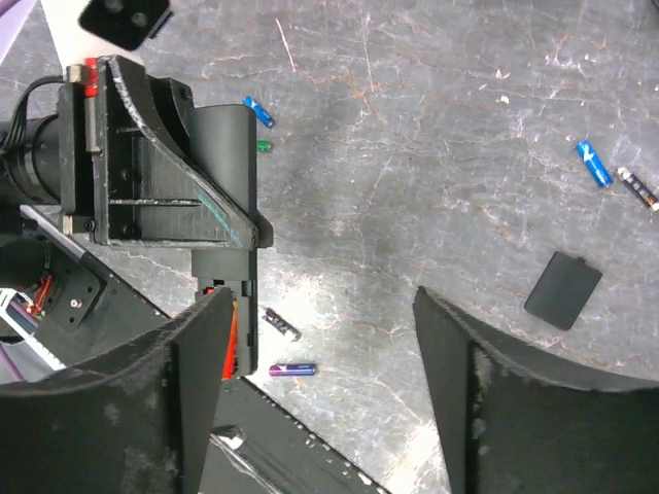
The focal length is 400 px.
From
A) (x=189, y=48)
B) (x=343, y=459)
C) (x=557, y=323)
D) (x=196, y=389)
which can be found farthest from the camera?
(x=189, y=48)

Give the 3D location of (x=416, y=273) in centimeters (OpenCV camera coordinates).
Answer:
(8.0, 2.3, 36.4)

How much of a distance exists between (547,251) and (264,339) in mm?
268

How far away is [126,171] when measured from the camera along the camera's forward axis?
219 mm

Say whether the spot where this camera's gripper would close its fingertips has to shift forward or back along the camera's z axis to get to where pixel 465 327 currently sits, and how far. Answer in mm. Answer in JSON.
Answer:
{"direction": "back", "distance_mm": 47}

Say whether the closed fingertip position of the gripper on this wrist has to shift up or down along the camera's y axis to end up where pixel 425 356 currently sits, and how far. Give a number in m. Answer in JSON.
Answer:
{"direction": "down", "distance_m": 0.019}

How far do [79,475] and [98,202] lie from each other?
0.600 ft

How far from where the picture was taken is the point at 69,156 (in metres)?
0.211

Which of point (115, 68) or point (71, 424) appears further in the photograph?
point (115, 68)

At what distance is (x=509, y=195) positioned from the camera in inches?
13.84

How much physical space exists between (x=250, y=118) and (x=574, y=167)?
0.922 ft

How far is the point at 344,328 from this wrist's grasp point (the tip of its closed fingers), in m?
0.233

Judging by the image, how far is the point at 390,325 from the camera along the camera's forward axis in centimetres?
36.4

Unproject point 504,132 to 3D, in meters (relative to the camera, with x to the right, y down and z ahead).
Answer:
(0.158, -0.104, 0.359)

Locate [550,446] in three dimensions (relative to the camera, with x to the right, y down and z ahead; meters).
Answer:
(0.035, 0.031, 0.062)

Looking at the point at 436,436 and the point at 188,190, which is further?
the point at 436,436

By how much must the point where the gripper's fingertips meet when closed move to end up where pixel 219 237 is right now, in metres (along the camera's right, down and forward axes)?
(-0.054, -0.024, 0.062)

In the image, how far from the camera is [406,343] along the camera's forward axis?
1.176 ft

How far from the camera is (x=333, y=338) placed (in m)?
0.376

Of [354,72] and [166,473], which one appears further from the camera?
[354,72]

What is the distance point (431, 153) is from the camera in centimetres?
37.4

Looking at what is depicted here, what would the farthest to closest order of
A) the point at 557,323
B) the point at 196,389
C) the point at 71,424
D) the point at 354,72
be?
the point at 354,72 → the point at 557,323 → the point at 196,389 → the point at 71,424

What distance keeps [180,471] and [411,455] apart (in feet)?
0.976

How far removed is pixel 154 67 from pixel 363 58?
251mm

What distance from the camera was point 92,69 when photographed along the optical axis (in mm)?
211

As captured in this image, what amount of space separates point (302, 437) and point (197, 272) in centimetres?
22.3

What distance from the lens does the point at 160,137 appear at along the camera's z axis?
0.211 meters
